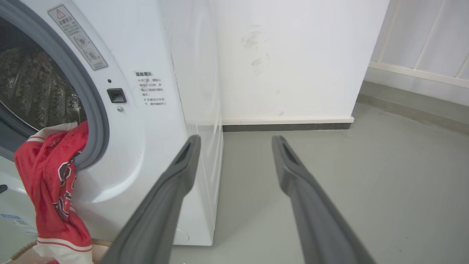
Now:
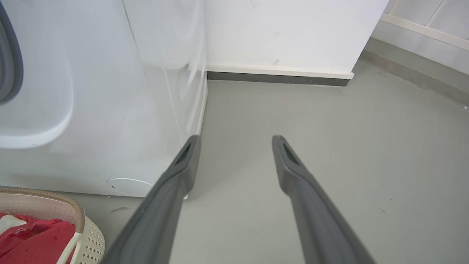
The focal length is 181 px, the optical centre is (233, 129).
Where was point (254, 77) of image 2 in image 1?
[264, 127]
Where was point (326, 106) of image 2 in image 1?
[332, 148]
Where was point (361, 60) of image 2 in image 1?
[360, 103]
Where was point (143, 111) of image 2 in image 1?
hidden
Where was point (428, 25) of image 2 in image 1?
[416, 67]
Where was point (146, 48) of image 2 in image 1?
[191, 132]
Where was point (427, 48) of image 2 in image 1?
[421, 87]
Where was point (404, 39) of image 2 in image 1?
[398, 81]
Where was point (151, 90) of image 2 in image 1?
hidden
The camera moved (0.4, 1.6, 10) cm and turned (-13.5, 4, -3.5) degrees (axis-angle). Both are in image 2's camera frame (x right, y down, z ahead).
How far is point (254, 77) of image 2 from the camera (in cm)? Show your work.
In image 1: (264, 127)
Lens distortion: small
Corrected for the turn = (264, 127) rotated by (13.5, -4, 3.5) degrees = (253, 85)
Disparity in y = 85 - 77 = 8 px, too small to triangulate
Depth by eye ≈ 88.4 cm
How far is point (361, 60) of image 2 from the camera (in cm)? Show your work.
In image 1: (360, 103)
Lens distortion: small
Corrected for the turn = (360, 103) rotated by (13.5, -4, 3.5) degrees = (351, 67)
Disparity in x = 351 - 361 = -10 px
Pixels from centre = 351 - 233 = 118 px
Depth = (focal length * move right - pixels from centre * move ahead) / disparity = (181 * 0.4 - 118 * 10) / (-10) = (72.4 - 1180) / (-10) = -1107.6 / (-10) = 110.8 cm
